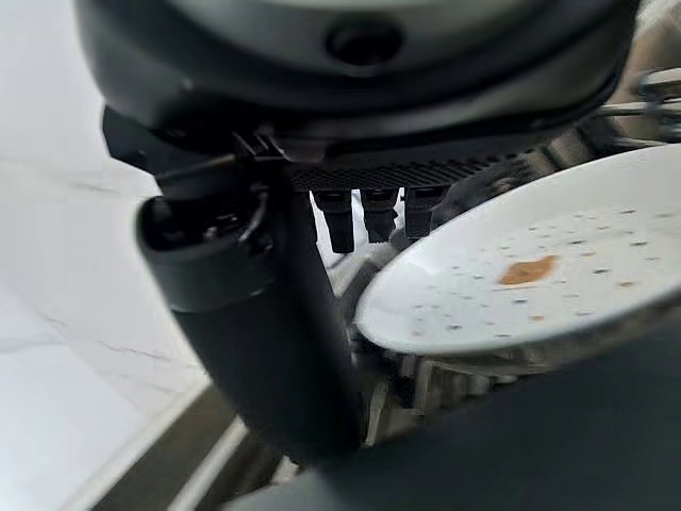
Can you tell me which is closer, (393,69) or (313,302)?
(393,69)

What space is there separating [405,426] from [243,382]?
4.95 inches

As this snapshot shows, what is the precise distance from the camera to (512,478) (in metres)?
0.049

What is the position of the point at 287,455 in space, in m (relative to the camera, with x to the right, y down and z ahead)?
(-0.013, 0.048, 0.082)

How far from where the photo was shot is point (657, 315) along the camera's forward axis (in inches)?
3.79

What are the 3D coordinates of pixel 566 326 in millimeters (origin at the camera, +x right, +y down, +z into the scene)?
(76, 19, 106)

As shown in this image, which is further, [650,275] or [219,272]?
[650,275]

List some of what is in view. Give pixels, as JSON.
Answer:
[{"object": "white plate", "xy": [532, 287]}]

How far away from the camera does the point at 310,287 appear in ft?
0.211

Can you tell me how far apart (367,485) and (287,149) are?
0.065 metres

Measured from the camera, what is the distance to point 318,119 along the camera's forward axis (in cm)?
4.9

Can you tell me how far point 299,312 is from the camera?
62 mm

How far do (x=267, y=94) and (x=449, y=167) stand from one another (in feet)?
0.120

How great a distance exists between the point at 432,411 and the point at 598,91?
167 mm

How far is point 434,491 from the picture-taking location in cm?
5.4

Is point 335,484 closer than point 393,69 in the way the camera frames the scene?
No

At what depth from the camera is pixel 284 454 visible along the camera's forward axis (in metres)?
0.083

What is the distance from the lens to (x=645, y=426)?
0.044 metres
